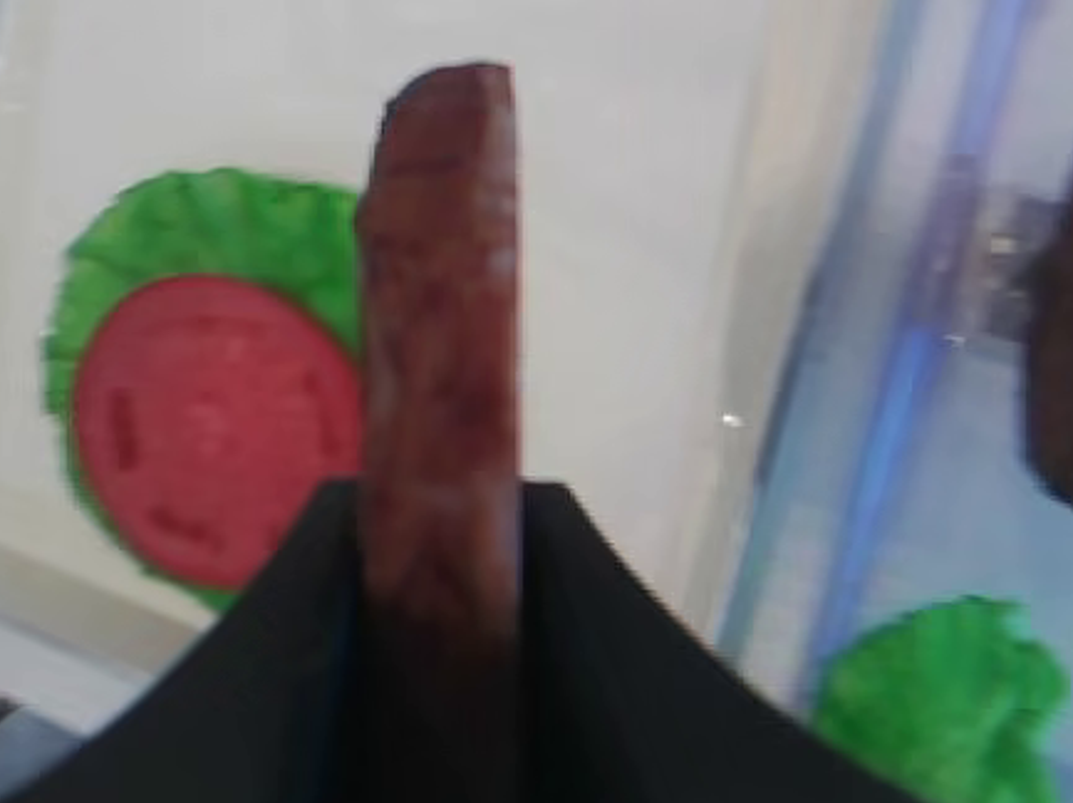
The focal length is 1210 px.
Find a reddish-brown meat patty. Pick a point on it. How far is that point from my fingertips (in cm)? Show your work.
Where the fingertips would meet: pixel (439, 562), depth ≈ 12.2 cm
Reddish-brown meat patty: pixel (444, 328), depth ≈ 9.3 cm
Ahead = object depth - fingertip depth = 9.3 - 12.2 = -2.9 cm
Right of the fingertips ≈ 0.1 cm
Down from the fingertips ≈ -2.4 cm
Straight-line distance = √(ahead² + right² + down²) = √((-2.9)² + 0.1² + (-2.4)²) = 3.8 cm
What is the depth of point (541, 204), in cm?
31.4
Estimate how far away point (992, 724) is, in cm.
25.5
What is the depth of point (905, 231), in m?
0.29
